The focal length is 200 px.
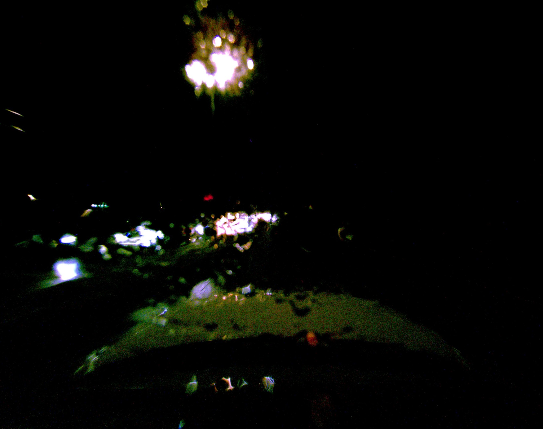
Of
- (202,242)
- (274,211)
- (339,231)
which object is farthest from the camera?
(274,211)

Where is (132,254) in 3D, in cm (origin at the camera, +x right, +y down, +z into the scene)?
(-625, 178, 893)

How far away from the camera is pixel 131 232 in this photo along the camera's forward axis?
29.4 feet

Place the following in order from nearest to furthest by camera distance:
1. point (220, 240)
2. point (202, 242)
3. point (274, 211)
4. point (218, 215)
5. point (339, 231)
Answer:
point (218, 215)
point (202, 242)
point (220, 240)
point (339, 231)
point (274, 211)

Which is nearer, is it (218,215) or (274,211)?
(218,215)

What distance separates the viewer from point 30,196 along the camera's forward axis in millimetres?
25252

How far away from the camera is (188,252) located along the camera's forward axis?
825 cm

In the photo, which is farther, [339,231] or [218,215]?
[339,231]

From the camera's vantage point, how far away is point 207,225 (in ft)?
53.6

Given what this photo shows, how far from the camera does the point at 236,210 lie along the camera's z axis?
10608 millimetres

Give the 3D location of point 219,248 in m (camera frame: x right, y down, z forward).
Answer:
(-2.48, 1.56, 9.05)

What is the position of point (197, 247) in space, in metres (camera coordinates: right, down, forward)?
(-3.70, 1.61, 9.66)

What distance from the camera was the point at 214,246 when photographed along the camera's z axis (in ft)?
32.8

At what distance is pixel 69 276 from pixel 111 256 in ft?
10.9

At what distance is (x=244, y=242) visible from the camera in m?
12.1

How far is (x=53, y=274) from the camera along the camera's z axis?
5.71 m

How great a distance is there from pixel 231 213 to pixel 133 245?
14.8 ft

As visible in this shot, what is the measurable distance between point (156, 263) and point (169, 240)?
15.4 feet

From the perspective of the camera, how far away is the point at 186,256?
7.33m

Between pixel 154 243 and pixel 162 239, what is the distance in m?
0.38

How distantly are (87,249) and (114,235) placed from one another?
2.35 m

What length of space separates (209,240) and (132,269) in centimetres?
695

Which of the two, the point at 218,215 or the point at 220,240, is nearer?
the point at 218,215
